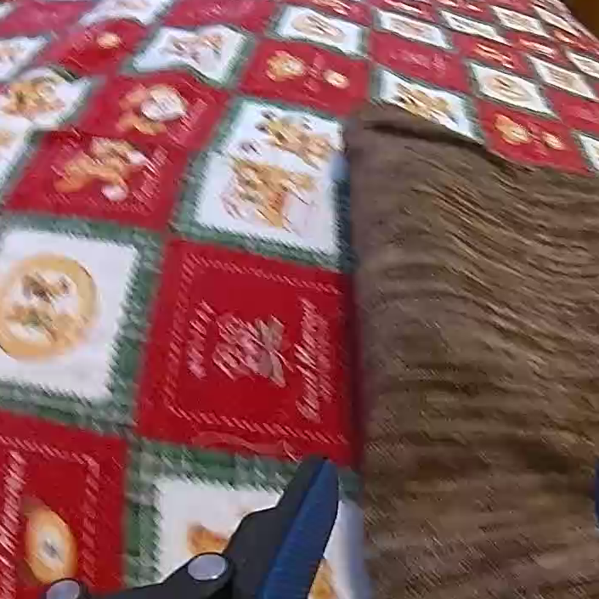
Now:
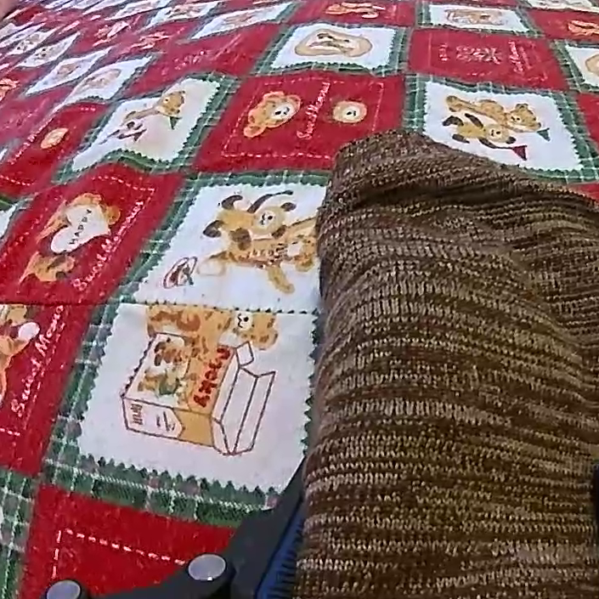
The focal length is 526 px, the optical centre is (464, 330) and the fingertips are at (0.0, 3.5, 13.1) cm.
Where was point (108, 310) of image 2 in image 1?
[202, 156]
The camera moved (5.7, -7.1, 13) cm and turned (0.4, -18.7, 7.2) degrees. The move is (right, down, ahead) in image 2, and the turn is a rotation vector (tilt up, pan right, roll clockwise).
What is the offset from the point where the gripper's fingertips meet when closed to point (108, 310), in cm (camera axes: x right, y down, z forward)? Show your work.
Same point in image 1: (202, 156)
Lens distortion: large, but it mostly cancels out here
With the camera's turn undone = (202, 156) rotated by (-0.4, 18.7, -7.2) degrees = (375, 198)
Parallax in x = 375 - 108 = 267 px
Pixels from centre = 375 - 464 = -89 px
Depth = (focal length · move right - pixels from centre · move ahead) / parallax = (526 · 5.7 - (-89) · 13) / 267 = (2998.2 - (-1157)) / 267 = 4155.2 / 267 = 15.6 cm
Right of the camera ≈ -12.7 cm
Down from the camera ≈ -0.7 cm
From the fingertips = (right, down, depth) - fingertips = (-12.7, -0.7, 15.6) - (0.0, 3.5, 13.1) = (-12.7, -4.2, 2.5) cm
Between the fingers? no
